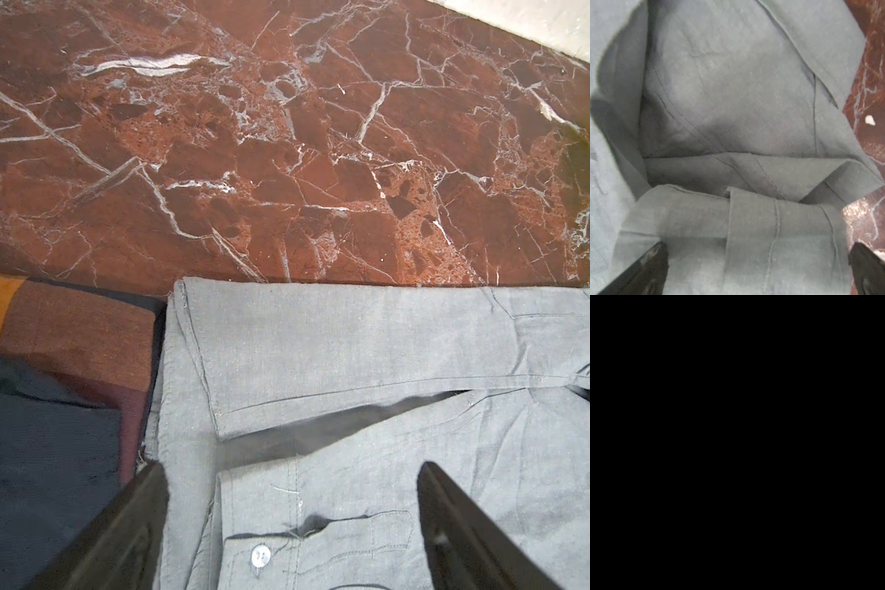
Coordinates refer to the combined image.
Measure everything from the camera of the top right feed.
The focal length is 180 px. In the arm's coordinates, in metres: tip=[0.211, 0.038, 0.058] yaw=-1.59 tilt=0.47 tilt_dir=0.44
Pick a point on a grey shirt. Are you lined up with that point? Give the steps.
Grey shirt: pixel (728, 94)
Going straight down, the gripper lands at: (769, 211)
Offset right in the image ≈ -0.028 m
Offset up in the image ≈ 0.082 m
Image right, in the arm's axes = (cos(yaw), sin(yaw)) = (cos(-1.59), sin(-1.59)) = (-0.019, -1.000)
Image up, in the arm's axes = (-sin(yaw), cos(yaw)) = (1.000, -0.019)
Move = offset right × image right + offset up × image up = -0.028 × (-0.019, -1.000) + 0.082 × (1.000, -0.019) = (0.083, 0.026) m
New position = tip + move = (0.211, 0.038) + (0.083, 0.026) = (0.294, 0.064) m
Distance to move = √(0.083² + 0.026²) = 0.087 m
Lined up (within 0.02 m)? 0.087 ≥ 0.02, so no
